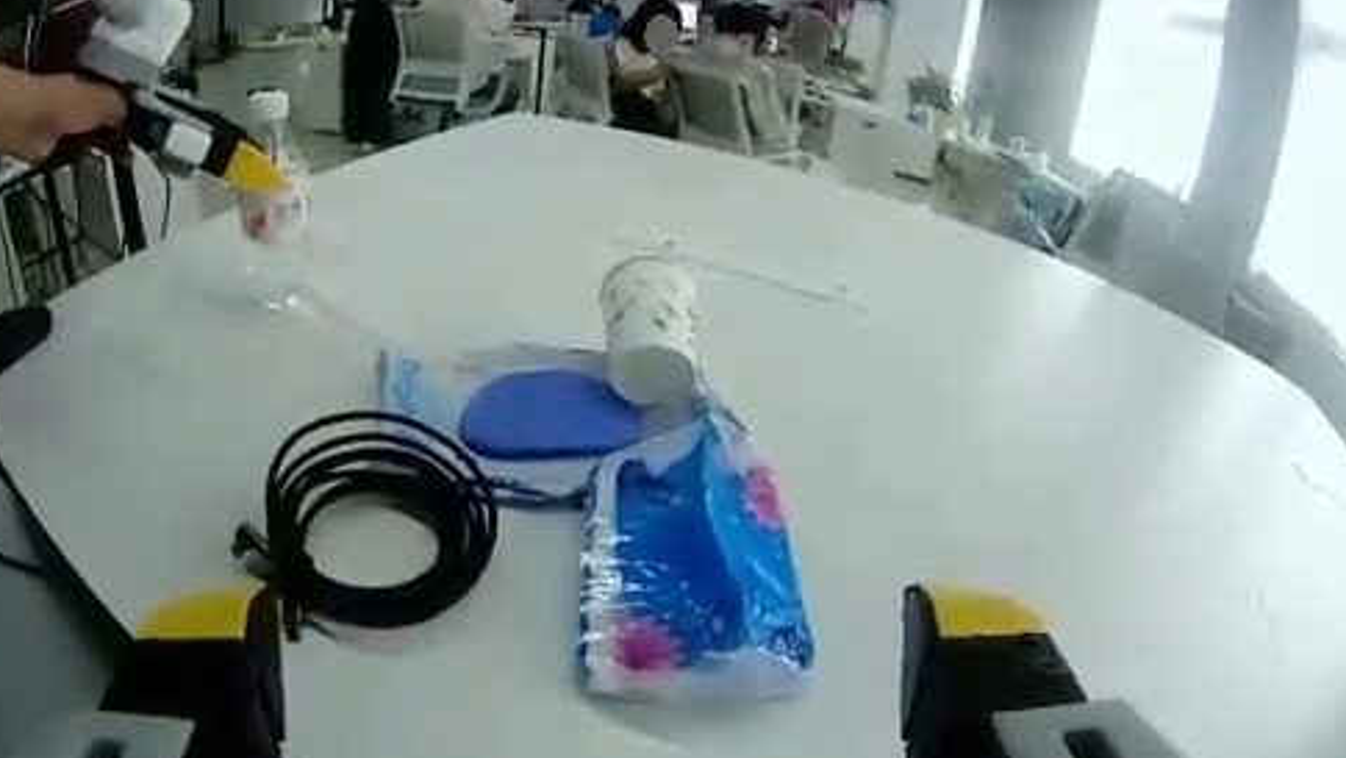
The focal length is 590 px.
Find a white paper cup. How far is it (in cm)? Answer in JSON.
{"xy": [650, 292], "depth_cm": 37.3}
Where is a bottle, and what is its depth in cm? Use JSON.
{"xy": [276, 217], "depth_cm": 40.0}
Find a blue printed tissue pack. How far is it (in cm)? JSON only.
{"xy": [695, 617], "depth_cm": 23.0}
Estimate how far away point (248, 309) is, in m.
0.44
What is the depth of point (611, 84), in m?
2.43
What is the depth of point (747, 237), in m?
0.70
